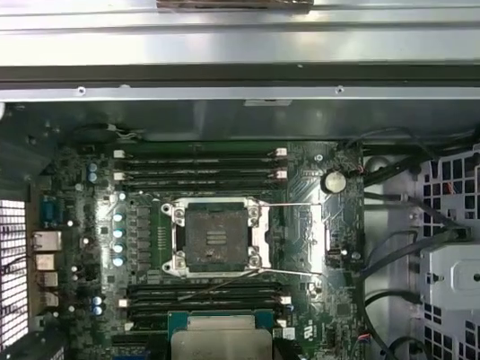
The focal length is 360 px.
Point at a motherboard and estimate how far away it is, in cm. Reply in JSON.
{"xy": [168, 225], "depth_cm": 33.9}
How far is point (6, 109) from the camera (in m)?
0.192
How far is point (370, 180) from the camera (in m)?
0.353
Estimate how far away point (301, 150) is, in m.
0.341
